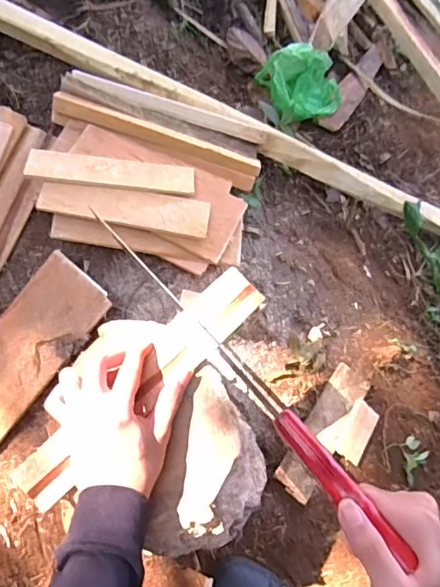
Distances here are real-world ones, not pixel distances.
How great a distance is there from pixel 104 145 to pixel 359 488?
1.744 ft

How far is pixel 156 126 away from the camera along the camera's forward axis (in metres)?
0.694

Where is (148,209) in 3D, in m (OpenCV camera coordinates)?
(-0.092, -0.108, 0.629)

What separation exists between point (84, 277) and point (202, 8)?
0.624 meters

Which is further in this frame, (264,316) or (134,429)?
(264,316)

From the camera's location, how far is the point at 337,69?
3.407 feet

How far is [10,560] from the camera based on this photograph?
1.923 ft

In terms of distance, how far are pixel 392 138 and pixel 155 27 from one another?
501mm

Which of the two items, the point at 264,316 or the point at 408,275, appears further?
the point at 408,275

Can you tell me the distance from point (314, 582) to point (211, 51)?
0.873 metres

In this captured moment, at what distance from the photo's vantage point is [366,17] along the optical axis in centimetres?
108.9

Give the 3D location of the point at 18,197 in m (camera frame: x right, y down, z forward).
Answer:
(-0.270, -0.128, 0.658)

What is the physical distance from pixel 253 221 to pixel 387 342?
263mm

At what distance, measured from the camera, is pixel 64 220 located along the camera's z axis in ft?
2.036

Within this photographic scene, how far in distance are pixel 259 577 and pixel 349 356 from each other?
0.296 meters

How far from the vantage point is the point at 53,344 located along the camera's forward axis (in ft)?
1.960

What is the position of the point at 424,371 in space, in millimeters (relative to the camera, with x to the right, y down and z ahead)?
(308, 117, 729)

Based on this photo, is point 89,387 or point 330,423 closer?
point 89,387

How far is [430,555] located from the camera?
1.083ft

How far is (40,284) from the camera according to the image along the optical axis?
0.614 meters

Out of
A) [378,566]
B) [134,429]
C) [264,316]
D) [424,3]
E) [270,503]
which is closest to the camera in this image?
[378,566]

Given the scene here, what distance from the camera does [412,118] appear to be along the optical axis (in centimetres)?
102.8

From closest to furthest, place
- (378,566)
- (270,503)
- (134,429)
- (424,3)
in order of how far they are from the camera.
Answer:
(378,566), (134,429), (270,503), (424,3)
